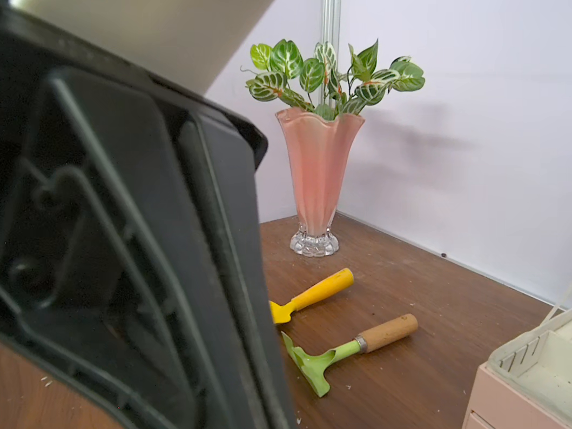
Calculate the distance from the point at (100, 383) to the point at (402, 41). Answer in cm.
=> 75.1
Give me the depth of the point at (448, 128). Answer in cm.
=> 64.9
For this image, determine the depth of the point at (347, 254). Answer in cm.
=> 67.9
